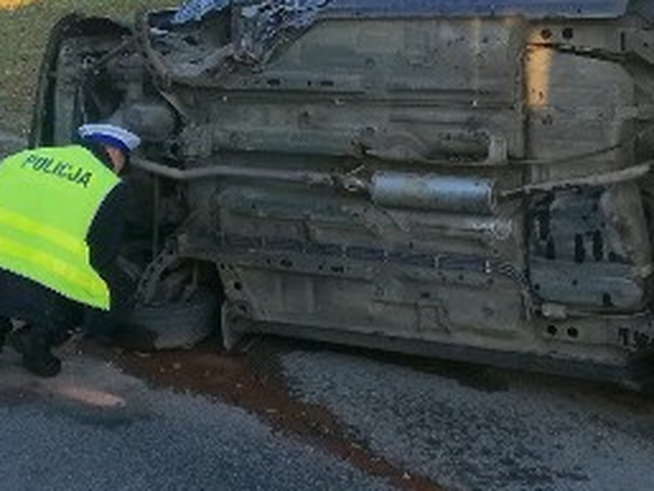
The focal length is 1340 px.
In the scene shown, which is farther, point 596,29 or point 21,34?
point 21,34

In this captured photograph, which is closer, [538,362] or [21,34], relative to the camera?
[538,362]

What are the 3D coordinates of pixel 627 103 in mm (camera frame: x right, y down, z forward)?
(1057, -502, 4697)

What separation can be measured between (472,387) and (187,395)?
3.73 feet

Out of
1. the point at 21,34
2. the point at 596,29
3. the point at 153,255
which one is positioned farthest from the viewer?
the point at 21,34

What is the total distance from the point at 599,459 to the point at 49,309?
220cm

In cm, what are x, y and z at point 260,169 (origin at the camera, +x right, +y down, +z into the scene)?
(-27, -31, 543)

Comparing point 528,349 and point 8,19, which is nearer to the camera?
point 528,349

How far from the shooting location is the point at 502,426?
507 cm

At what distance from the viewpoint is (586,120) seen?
15.6 feet

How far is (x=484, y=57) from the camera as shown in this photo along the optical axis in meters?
4.83

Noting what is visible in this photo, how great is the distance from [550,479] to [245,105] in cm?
194

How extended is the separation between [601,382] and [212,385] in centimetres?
155

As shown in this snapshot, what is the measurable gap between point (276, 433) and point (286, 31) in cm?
156

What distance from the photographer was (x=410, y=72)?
498cm

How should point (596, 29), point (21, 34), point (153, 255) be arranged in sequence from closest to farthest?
1. point (596, 29)
2. point (153, 255)
3. point (21, 34)

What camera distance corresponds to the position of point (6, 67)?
1409cm

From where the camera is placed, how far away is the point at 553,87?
4771 mm

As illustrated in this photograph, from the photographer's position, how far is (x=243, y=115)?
5.48 meters

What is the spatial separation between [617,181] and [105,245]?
2023mm

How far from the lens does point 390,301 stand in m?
5.27

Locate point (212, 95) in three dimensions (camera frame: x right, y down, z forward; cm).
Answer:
(-48, -63, 558)

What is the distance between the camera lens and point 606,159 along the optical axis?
4.76 meters
